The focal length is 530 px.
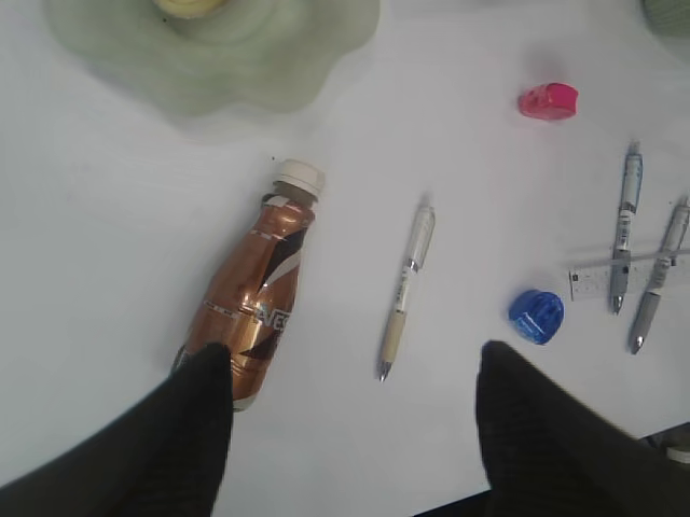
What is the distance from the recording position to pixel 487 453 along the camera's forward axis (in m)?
0.112

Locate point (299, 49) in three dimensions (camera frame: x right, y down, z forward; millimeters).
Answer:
(-33, -135, 373)

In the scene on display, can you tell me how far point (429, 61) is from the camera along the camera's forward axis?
1.365 ft

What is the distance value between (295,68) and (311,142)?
0.173 feet

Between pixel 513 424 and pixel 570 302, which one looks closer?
pixel 513 424

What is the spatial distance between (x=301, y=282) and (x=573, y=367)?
243mm

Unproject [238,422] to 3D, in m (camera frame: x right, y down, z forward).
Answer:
(-0.076, 0.129, 0.380)

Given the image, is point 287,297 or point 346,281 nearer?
point 287,297

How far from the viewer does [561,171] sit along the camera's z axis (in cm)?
44.5

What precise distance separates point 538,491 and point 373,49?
0.368m

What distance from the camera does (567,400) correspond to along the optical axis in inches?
3.63

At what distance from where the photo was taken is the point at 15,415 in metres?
0.344

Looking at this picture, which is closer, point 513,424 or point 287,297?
point 513,424

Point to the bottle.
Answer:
(252, 297)

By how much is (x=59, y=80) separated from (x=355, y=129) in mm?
202

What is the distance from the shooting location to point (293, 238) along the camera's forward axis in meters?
0.345

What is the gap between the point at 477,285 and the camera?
0.427 metres

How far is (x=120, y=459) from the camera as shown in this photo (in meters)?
0.075
